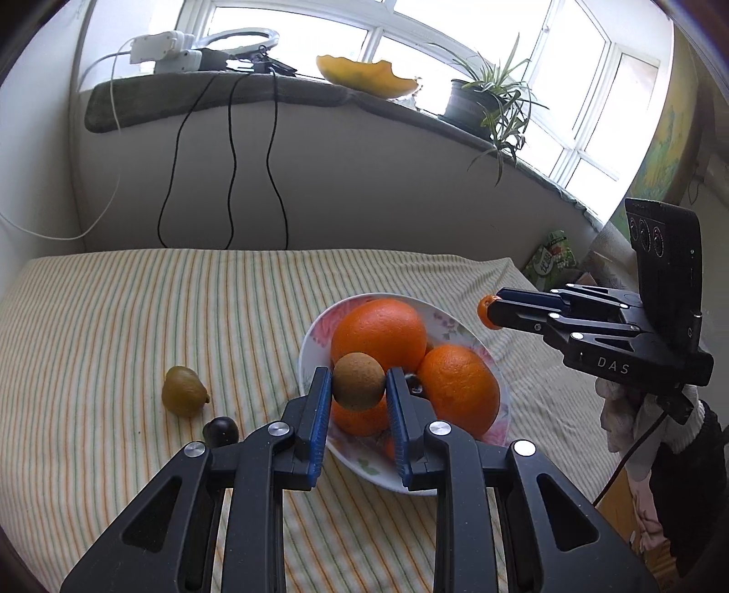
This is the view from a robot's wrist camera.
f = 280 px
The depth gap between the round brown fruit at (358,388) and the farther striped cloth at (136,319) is eight centimetres.
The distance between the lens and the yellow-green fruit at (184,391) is fifteen centimetres.
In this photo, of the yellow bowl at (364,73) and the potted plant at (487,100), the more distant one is the potted plant.
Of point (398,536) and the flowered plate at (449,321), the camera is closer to point (398,536).
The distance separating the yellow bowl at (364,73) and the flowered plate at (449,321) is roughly thirty-eight centimetres.
